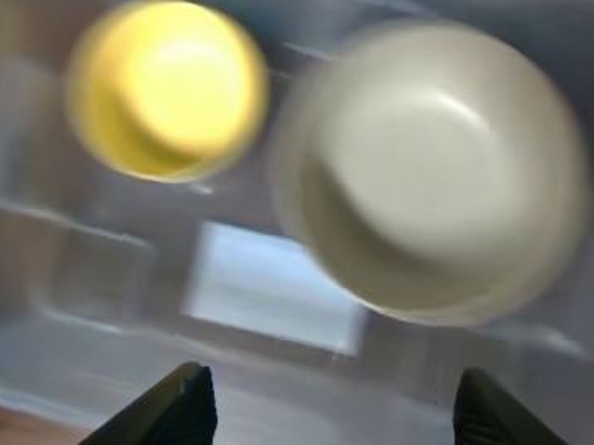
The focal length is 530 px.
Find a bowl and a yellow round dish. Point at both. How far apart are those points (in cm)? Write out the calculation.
Bowl: pixel (432, 177), depth: about 36.4 cm
Yellow round dish: pixel (166, 94), depth: about 37.9 cm
Offset across the image: about 19.7 cm
Depth offset = 37.9 - 36.4 = 1.5 cm
Total distance = sqrt(offset across the image^2 + depth offset^2) = sqrt(19.7^2 + 1.5^2) = 19.8 cm
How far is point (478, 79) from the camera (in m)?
0.32
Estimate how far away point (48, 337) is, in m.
0.40
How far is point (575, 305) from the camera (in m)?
0.37
